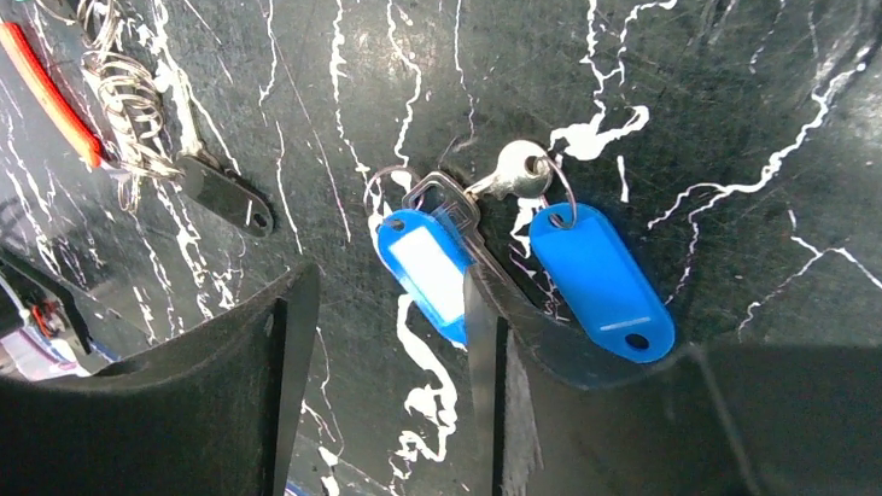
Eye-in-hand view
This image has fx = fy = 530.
After trading the spots of the key @ (519, 176) and the red grip, which way would the key @ (519, 176) have moved in the picture, right or left? left
If the image centre were the origin and the x-axis pointed right, would the red grip's x value be negative or positive? negative
